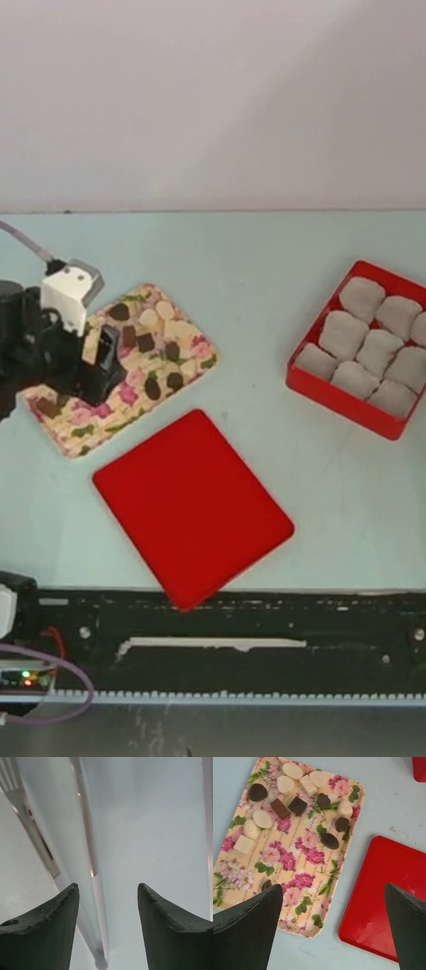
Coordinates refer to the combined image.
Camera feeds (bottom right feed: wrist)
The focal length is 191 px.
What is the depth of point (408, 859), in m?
0.35
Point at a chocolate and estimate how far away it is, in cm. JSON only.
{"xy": [298, 805], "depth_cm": 34.2}
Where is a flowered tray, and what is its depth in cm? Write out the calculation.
Location: (241, 874)
Opposite edges: (230, 825), (343, 863)
Span in pixels = √((343 − 230)² + (863 − 825)²) = 119 px
Real span ≈ 21.6 cm
Distance from the camera = focal length × real span ÷ span in pixels = 191 × 21.6 ÷ 119 = 34.7 cm
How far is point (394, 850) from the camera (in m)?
0.36
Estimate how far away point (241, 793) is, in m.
0.36
